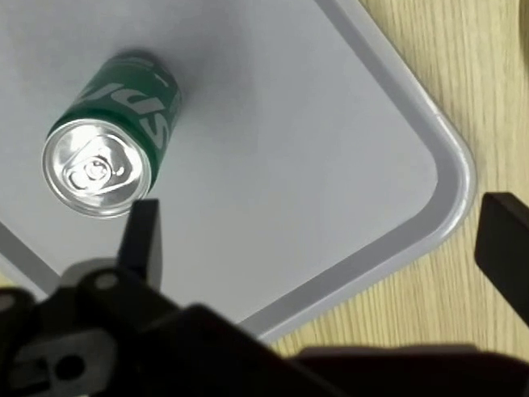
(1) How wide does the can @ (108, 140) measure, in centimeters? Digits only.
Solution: 5.3
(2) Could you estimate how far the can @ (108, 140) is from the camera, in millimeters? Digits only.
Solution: 276
